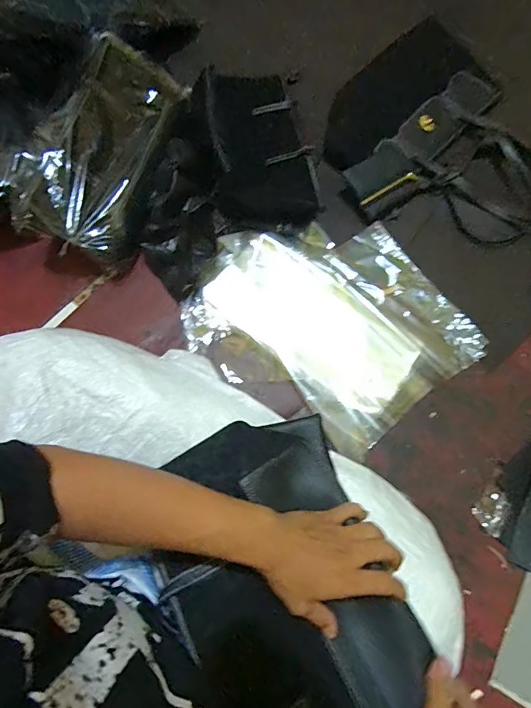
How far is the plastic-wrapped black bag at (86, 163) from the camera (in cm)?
68.7
